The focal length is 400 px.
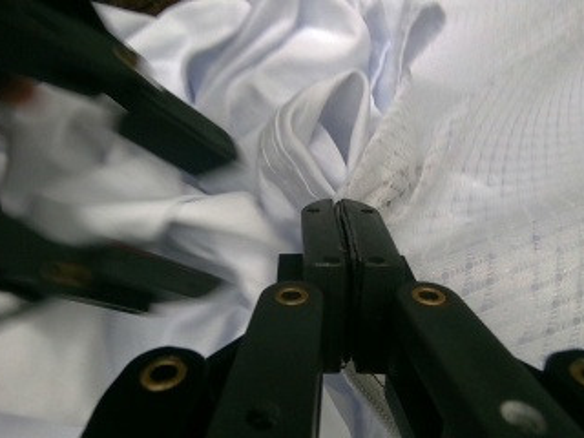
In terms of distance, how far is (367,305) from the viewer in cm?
7.6

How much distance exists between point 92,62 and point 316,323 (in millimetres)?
103

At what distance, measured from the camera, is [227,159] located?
0.416 feet

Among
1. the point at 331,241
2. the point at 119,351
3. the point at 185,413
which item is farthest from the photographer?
the point at 119,351

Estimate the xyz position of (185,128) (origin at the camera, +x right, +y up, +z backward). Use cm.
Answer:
(-3.4, 2.9, -12.9)

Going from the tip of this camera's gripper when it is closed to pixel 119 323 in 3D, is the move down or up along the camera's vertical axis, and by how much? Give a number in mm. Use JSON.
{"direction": "down", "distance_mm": 38}

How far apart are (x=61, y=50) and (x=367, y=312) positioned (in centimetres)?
10.6

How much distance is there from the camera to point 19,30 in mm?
102

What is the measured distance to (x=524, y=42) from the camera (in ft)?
0.835

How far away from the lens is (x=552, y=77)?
0.821 ft

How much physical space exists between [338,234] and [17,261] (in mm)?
79

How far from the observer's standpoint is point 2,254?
0.097 metres

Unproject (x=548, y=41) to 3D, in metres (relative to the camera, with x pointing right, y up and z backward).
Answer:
(0.169, 0.117, -0.255)

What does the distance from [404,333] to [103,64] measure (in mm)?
113

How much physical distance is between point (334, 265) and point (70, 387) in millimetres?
140

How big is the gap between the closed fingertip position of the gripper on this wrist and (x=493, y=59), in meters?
0.214

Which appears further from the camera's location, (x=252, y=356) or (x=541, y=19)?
(x=541, y=19)

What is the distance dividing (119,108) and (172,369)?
10.4cm

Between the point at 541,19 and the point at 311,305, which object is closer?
the point at 311,305

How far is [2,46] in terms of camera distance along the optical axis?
0.104 m

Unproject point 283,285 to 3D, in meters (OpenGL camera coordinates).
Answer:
(-0.001, -0.012, -0.072)

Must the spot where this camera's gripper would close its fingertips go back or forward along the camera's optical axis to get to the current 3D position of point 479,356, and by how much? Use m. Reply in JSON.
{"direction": "back", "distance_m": 0.058}

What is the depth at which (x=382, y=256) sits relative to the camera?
0.078 m

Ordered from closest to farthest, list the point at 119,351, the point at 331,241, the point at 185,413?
the point at 185,413, the point at 331,241, the point at 119,351

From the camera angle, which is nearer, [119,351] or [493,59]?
[119,351]

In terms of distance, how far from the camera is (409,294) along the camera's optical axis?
69 mm

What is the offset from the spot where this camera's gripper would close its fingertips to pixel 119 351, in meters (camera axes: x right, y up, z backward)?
(-0.083, -0.048, -0.053)
